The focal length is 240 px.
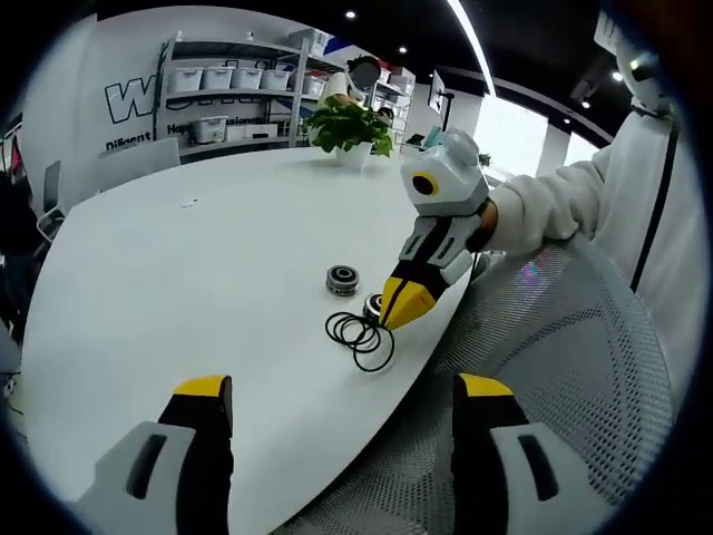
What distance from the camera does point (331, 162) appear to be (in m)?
1.001

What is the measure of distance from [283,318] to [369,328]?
0.315ft

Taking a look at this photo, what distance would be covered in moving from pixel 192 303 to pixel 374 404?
0.767 ft

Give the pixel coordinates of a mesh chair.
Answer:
[535,336]

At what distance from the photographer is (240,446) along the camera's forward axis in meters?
0.131

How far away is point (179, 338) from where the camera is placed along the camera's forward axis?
0.196 meters

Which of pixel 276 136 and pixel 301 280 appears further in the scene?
pixel 276 136

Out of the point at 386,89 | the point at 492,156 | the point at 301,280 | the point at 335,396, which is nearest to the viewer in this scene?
the point at 335,396

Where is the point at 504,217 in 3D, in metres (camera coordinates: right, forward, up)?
(0.170, 0.217, 0.060)

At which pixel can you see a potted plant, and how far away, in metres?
[351,127], 0.789 metres

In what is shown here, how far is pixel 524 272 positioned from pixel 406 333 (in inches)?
7.79

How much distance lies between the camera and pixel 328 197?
23.09 inches

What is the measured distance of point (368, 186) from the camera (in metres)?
0.729

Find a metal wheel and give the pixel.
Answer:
(342, 280)

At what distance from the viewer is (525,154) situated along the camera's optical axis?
3652 millimetres

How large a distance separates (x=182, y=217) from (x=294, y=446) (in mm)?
486

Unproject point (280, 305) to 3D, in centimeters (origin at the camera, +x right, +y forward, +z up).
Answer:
(-8.3, 26.4, -4.0)

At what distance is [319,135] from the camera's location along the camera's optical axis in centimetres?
84.4

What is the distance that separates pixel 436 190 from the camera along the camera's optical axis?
207 millimetres

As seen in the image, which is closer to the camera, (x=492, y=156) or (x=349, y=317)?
(x=349, y=317)
